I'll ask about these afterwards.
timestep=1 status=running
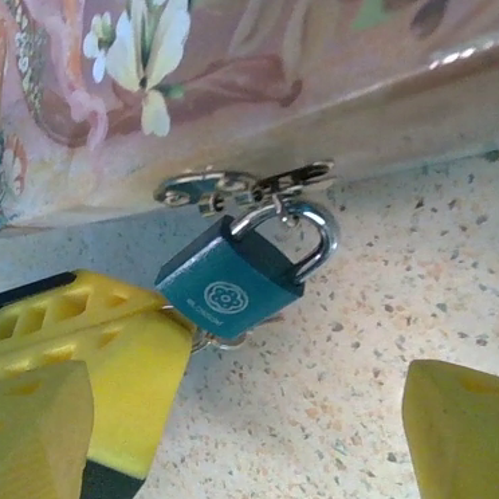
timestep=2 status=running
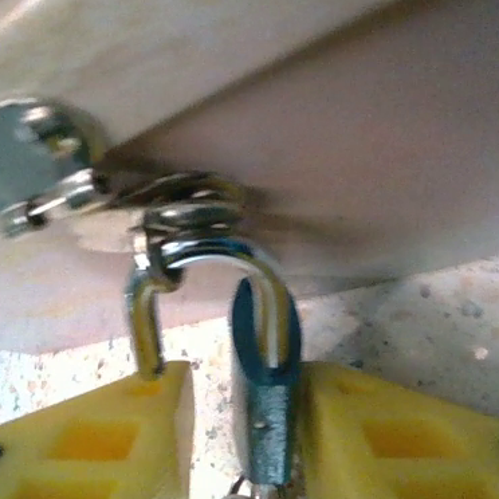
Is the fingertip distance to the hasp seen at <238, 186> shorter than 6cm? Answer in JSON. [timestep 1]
{"value": true}
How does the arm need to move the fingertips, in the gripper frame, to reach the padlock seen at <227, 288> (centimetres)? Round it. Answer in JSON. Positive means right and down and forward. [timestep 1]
{"right_cm": 0, "down_cm": 0, "forward_cm": 3}
